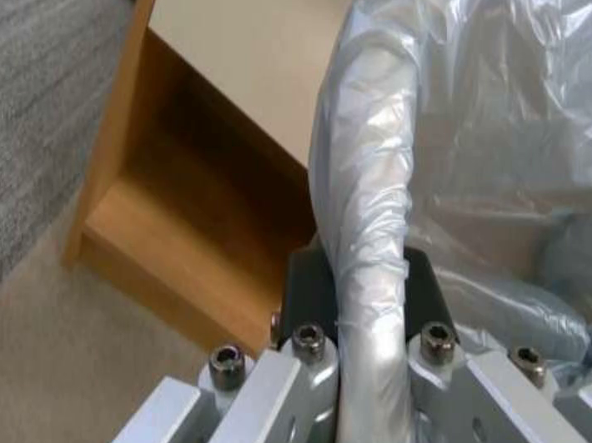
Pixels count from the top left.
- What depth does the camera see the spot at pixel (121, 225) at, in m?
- 0.485 metres
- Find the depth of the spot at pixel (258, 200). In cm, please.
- 65.7 centimetres
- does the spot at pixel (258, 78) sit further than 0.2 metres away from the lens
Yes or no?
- yes
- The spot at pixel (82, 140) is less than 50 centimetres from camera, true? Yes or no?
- no
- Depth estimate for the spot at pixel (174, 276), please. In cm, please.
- 49.3 centimetres
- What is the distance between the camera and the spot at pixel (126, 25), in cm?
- 79.1 centimetres
